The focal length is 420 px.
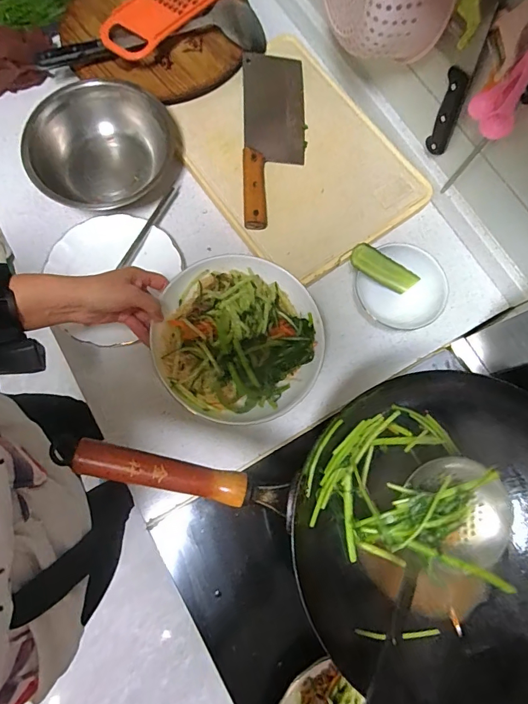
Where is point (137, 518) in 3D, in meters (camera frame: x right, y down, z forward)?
(-0.387, 0.496, 1.237)

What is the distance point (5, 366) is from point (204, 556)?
0.534 metres

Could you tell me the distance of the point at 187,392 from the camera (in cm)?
45.5

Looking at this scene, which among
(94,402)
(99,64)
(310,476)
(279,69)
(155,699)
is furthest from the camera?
(155,699)

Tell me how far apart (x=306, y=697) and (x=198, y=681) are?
3.093 feet

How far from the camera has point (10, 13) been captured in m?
0.779

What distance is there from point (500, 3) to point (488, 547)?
551mm

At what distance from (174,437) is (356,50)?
54.2 centimetres

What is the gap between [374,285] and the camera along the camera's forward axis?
0.585 meters

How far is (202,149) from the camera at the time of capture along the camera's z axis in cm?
60.9

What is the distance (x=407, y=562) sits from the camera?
1.477ft

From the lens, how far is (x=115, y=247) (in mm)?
577

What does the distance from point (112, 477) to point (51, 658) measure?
192 mm

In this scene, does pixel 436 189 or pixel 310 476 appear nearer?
pixel 310 476

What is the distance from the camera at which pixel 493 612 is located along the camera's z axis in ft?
1.538

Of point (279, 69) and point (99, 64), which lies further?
point (279, 69)

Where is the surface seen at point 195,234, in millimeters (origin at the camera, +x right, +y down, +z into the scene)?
(-106, -177, 609)

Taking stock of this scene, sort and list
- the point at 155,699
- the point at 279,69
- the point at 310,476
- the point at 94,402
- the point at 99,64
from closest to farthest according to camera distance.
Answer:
the point at 310,476 < the point at 94,402 < the point at 99,64 < the point at 279,69 < the point at 155,699

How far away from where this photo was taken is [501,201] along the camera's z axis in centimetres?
57.9

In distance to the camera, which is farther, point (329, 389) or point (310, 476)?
point (329, 389)

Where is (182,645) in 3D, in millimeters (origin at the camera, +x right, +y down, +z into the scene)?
(-245, 854, 1226)

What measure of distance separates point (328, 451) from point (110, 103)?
583 millimetres

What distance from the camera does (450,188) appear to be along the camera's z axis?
0.619 metres
